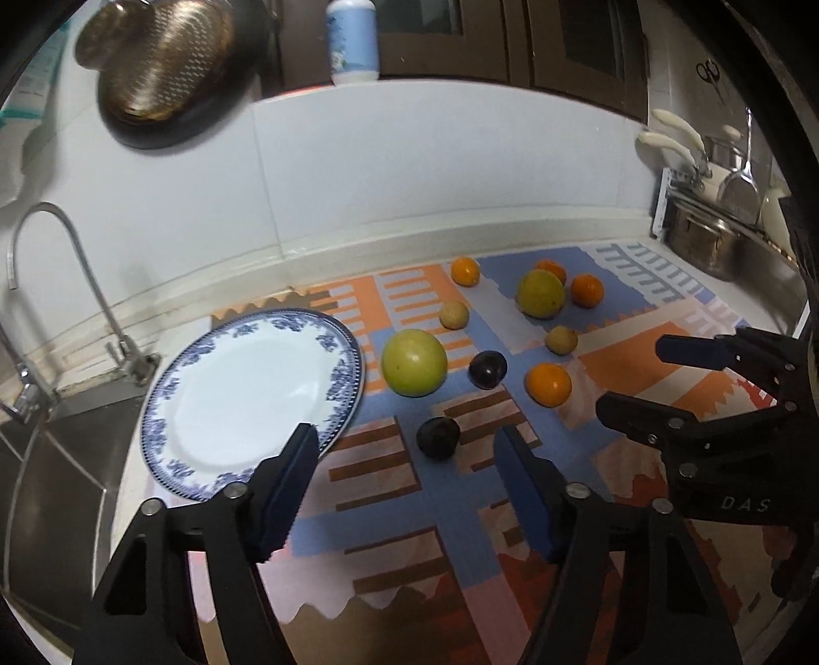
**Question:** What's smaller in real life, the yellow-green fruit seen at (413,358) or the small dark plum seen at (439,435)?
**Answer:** the small dark plum

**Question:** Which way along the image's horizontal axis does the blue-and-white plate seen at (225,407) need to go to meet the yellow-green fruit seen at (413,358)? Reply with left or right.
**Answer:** right

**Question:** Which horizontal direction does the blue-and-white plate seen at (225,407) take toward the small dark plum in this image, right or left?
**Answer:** right

